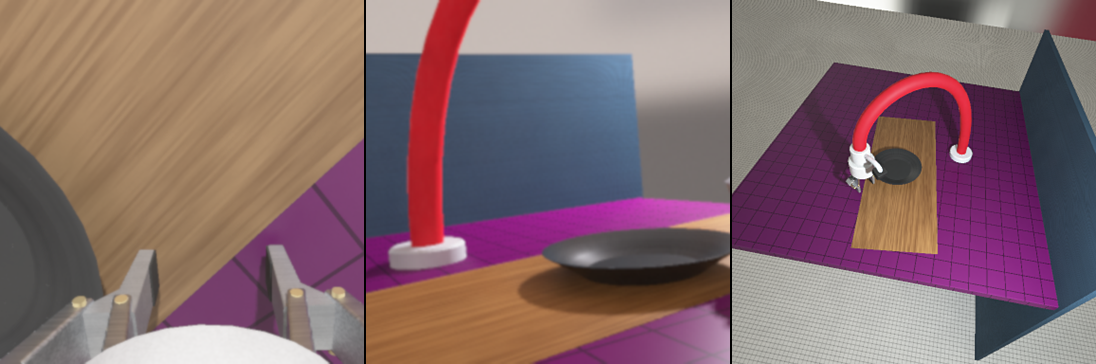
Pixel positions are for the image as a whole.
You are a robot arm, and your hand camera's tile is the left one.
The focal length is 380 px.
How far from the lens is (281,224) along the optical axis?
0.175 metres

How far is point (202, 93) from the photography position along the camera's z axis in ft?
0.523

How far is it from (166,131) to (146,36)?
1.54 inches

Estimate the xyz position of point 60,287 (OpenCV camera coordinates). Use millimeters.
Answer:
(-57, 50, 187)

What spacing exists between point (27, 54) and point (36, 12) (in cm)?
1.7

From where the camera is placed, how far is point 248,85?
15.6 cm

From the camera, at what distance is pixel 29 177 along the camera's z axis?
160mm

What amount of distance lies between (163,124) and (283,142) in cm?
5.3

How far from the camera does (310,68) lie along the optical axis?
150mm

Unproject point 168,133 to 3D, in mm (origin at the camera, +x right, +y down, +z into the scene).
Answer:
(-6, -21, 167)

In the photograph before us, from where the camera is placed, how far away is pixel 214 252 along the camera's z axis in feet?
0.603

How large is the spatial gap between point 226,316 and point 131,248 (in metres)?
0.062

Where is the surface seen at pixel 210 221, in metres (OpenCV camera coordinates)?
(0.014, 0.018, 0.178)

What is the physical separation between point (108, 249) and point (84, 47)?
93 mm

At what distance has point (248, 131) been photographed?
0.532ft

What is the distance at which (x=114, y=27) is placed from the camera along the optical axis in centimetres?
15.6

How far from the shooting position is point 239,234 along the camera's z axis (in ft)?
0.587
